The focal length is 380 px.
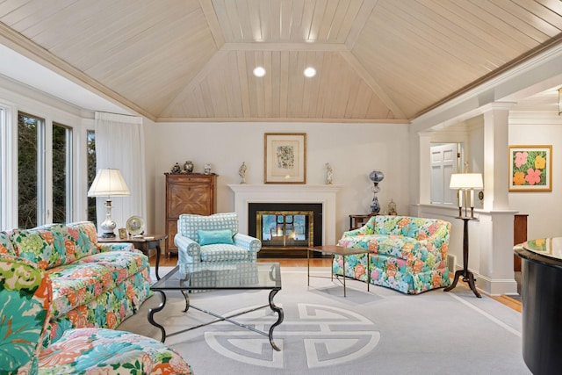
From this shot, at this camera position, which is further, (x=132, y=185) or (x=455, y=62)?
(x=132, y=185)

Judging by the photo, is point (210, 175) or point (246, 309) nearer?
point (246, 309)

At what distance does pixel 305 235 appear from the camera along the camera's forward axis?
6977 millimetres

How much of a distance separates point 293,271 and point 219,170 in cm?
249

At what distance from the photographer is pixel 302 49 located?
5.79 meters

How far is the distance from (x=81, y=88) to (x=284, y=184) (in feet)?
12.0

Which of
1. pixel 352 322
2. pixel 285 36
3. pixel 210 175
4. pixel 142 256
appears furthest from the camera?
pixel 210 175

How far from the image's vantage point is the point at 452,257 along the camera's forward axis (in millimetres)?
5484

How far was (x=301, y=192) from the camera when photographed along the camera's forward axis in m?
6.91

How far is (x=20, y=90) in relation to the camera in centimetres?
416

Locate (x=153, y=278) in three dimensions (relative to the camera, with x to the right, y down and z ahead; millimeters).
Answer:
(-1701, 1216, 5113)

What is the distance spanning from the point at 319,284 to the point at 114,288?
245 centimetres

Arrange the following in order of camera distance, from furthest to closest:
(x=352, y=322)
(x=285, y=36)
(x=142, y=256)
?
1. (x=285, y=36)
2. (x=142, y=256)
3. (x=352, y=322)

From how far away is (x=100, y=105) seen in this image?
17.5 ft

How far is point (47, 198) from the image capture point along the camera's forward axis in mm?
4809

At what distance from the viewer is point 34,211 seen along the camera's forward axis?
461 centimetres

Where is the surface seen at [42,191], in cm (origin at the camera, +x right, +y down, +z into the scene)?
(-296, 5, 477)

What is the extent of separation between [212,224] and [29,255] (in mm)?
2240

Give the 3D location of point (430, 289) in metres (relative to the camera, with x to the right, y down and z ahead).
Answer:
(1.78, 1.21, 4.56)

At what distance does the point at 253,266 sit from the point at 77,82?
110 inches

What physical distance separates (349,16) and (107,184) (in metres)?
3.64

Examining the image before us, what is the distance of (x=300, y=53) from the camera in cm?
585

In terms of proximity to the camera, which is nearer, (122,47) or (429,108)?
(122,47)
